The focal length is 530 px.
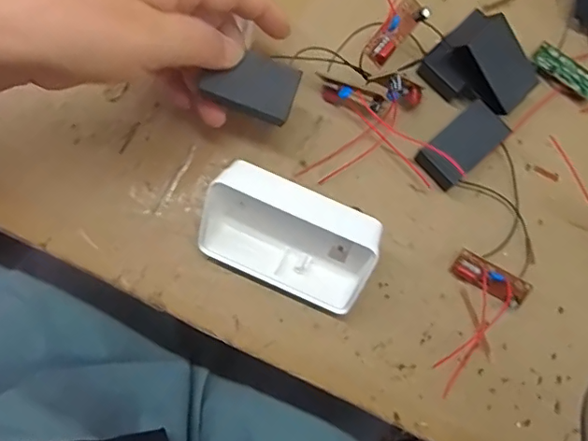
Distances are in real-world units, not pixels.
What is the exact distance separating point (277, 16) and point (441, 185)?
133 mm

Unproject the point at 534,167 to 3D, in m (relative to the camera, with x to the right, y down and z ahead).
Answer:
(0.144, -0.032, 0.311)

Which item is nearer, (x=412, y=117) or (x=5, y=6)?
(x=5, y=6)

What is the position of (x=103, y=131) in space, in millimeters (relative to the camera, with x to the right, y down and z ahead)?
(-113, -53, 316)

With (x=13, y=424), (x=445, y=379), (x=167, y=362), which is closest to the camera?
(x=445, y=379)

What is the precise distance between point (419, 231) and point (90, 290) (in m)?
0.34

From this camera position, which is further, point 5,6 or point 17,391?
point 17,391

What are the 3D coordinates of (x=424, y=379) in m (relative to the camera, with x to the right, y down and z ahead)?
(0.073, 0.088, 0.290)

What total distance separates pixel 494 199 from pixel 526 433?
0.432 ft

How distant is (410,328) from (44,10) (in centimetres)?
23.4

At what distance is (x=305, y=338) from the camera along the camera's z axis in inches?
11.60

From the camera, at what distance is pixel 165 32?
0.23 m

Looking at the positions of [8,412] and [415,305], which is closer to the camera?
[415,305]

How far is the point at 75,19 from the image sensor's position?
0.21m

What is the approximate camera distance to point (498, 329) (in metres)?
0.29

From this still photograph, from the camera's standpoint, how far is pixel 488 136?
11.77 inches

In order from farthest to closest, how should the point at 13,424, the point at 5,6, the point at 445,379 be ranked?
the point at 13,424
the point at 445,379
the point at 5,6

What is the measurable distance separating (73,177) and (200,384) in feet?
0.87

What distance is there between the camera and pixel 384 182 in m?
0.31

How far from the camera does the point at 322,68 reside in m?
0.30

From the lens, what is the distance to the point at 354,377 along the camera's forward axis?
0.29 meters

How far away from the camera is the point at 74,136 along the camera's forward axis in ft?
1.04

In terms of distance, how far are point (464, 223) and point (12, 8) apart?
0.24 metres
